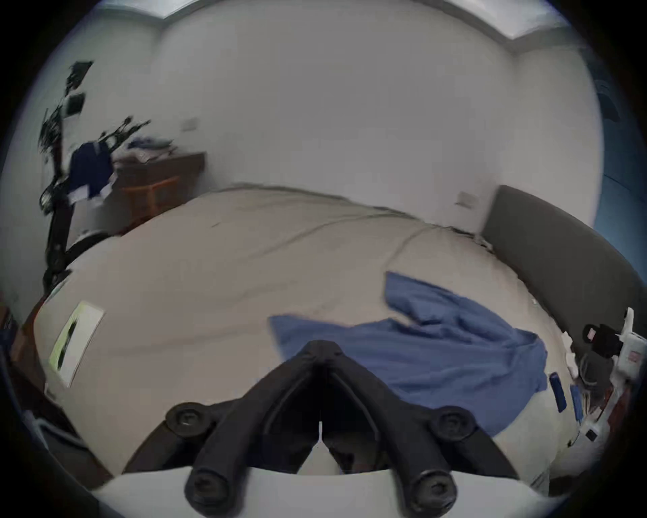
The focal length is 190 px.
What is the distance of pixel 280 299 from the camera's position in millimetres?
392

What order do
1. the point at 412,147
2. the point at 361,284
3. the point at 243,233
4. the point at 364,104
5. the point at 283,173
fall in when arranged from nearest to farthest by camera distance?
the point at 361,284, the point at 243,233, the point at 364,104, the point at 412,147, the point at 283,173

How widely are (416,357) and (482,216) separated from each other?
1454 mm

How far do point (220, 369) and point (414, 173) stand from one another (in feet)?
4.50

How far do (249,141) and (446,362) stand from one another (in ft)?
4.95

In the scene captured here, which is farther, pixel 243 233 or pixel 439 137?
pixel 439 137

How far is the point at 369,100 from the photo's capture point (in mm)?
896

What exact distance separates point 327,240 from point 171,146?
1.47 meters

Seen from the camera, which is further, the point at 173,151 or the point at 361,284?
the point at 173,151

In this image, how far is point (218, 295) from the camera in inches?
14.36

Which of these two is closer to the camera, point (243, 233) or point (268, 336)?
point (268, 336)

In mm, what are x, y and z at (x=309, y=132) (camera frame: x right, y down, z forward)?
(-93, -815, 1050)

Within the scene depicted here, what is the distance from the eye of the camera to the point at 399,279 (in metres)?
0.54

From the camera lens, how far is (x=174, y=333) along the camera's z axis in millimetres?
260

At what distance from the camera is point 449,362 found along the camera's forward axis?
0.30 meters

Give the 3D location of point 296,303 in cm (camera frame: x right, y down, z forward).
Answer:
(-5.9, 9.0, 39.2)

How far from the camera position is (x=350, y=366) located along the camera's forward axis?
3.20 inches

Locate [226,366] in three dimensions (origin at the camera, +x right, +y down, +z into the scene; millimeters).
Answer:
(-152, 166, 243)

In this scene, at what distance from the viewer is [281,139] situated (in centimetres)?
108.8

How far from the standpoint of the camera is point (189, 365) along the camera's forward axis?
0.22 m

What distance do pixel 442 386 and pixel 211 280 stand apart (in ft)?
1.74

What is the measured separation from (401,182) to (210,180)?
1.43m

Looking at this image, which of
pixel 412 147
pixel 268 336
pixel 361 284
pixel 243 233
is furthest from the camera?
pixel 412 147
